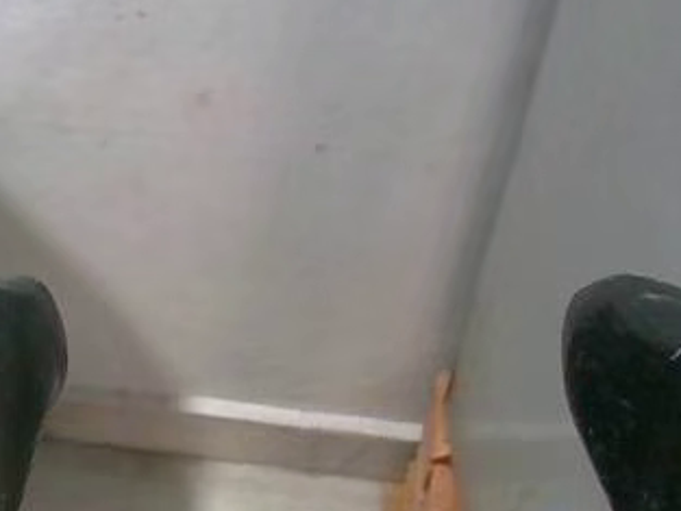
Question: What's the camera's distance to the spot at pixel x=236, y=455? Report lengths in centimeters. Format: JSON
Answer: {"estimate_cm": 95.6}

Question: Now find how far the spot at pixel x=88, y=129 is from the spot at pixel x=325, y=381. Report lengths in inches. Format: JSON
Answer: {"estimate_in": 13.7}

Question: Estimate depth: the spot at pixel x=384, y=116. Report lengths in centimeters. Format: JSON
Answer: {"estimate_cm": 69.7}

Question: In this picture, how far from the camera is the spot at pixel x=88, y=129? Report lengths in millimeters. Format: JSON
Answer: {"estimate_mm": 712}

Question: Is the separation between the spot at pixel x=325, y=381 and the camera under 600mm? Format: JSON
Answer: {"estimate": false}

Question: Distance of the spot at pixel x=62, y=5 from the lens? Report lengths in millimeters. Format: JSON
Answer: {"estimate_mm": 644}

